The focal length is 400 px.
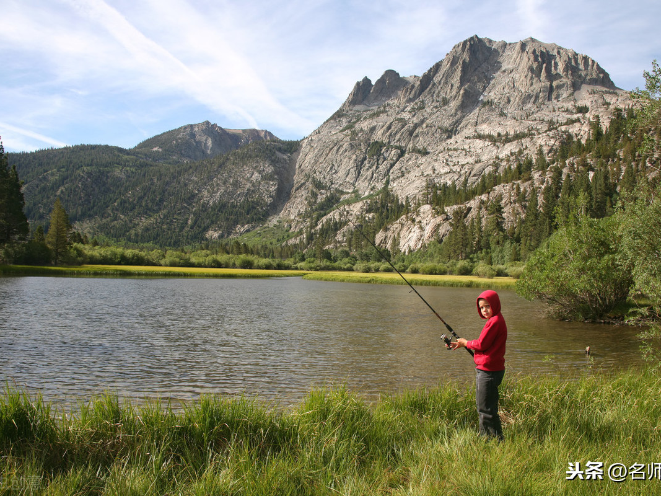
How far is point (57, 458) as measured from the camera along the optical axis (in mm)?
5660

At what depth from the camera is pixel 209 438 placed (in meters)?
6.25

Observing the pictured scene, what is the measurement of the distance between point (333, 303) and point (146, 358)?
24.6 meters

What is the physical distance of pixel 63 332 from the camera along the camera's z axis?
2095 cm

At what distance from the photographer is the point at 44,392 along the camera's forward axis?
11.2m

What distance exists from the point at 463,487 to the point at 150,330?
2163 centimetres

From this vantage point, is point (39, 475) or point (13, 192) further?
point (13, 192)

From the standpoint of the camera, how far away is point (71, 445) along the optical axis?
5817mm

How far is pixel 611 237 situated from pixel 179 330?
26126 mm

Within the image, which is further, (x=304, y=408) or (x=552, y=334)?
(x=552, y=334)

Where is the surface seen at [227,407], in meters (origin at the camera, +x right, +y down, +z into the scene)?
(-1.69, 2.63, 6.75)

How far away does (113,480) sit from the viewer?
4903 mm

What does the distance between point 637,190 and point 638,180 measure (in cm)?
320

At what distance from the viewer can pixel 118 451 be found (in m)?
5.82

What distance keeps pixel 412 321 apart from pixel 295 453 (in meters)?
23.3

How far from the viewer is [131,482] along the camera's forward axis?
475 centimetres

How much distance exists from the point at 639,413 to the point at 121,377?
13.7m

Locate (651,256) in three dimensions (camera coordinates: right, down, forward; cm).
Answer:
(1008, 29, 1228)

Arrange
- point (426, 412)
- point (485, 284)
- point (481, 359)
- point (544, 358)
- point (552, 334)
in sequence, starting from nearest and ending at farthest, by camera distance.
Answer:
1. point (481, 359)
2. point (426, 412)
3. point (544, 358)
4. point (552, 334)
5. point (485, 284)

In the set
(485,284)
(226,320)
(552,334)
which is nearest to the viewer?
(552,334)

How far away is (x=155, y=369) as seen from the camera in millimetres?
14285

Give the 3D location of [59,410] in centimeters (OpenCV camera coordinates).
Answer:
(-634, 380, 971)
